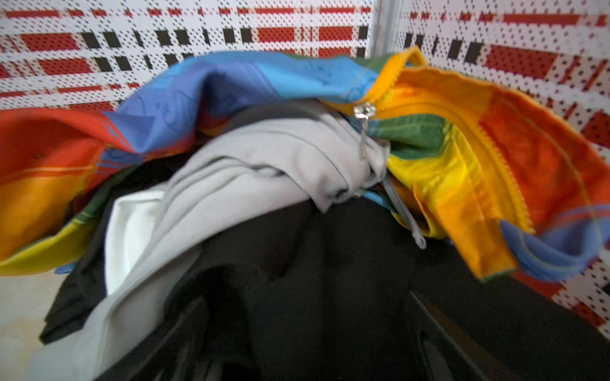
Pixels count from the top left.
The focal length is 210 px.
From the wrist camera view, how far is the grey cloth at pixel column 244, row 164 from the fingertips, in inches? Roughly 2.6 inches
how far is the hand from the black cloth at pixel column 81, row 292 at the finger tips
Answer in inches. Roughly 5.8 inches
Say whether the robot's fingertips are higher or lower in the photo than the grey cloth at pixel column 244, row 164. Lower
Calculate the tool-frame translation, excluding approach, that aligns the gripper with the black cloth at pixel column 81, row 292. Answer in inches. 5.5 inches to the left, 1.1 inches down
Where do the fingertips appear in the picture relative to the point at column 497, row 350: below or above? Above
